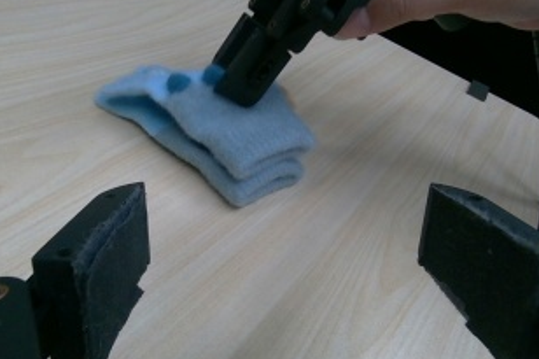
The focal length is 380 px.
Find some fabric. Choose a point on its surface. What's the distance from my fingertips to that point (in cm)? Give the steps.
Where the fingertips would meet: at (284, 207), depth ~ 11.4 cm
Fabric: at (245, 144), depth ~ 19.9 cm
Ahead = object depth - fingertip depth = 19.9 - 11.4 = 8.5 cm
Right of the fingertips ~ -1.3 cm
Down from the fingertips ~ -2.7 cm
Distance = sqrt(ahead**2 + right**2 + down**2) = sqrt(8.5**2 + (-1.3)**2 + (-2.7)**2) = 9.0 cm
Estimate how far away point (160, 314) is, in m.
0.154
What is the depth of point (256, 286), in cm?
17.5
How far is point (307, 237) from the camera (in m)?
0.204
